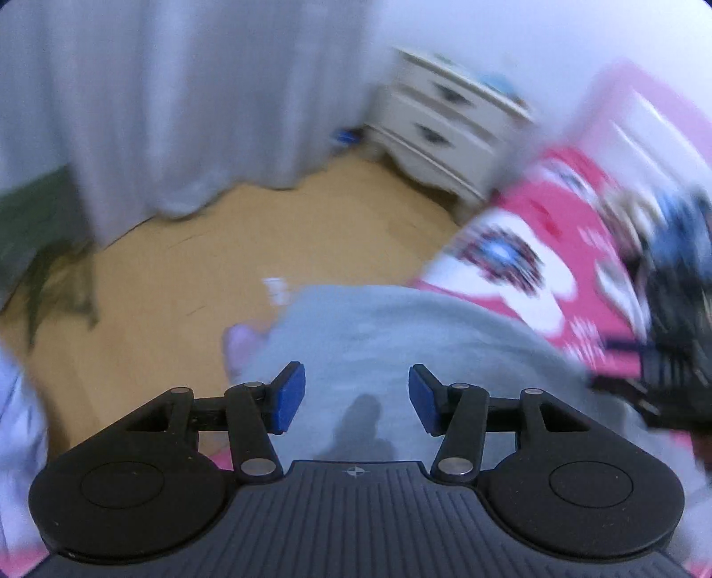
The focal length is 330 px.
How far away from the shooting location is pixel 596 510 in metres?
0.040

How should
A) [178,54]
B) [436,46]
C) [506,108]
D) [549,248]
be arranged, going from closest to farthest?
[549,248] < [178,54] < [506,108] < [436,46]

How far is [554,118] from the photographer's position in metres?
1.124

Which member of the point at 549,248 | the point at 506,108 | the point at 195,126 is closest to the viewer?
the point at 549,248

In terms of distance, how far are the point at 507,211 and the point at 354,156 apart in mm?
1068

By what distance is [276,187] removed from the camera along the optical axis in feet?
3.680

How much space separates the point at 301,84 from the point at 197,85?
1.113 feet

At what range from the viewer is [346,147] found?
1.408 m

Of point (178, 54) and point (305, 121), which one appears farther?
point (305, 121)

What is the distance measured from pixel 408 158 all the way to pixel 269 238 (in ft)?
2.233

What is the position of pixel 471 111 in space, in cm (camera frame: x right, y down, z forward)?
(40.0, -64.4, 101.3)

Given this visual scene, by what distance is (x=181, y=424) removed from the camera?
7.1cm

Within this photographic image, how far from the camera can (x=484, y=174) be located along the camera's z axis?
1118 mm

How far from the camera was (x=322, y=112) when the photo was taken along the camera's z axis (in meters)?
1.074

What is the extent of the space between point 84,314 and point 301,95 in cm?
90.4

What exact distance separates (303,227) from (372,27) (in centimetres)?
80.1

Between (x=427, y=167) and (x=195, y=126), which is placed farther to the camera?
(x=427, y=167)

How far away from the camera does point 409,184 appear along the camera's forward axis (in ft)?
4.574

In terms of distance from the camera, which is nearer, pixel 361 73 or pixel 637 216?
pixel 637 216

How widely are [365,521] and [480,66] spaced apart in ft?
5.466

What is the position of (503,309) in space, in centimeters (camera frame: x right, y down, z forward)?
(15.4, 1.8, 33.0)

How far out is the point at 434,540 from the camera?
0.138ft

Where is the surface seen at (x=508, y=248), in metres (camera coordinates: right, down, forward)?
(0.199, -0.059, 0.409)
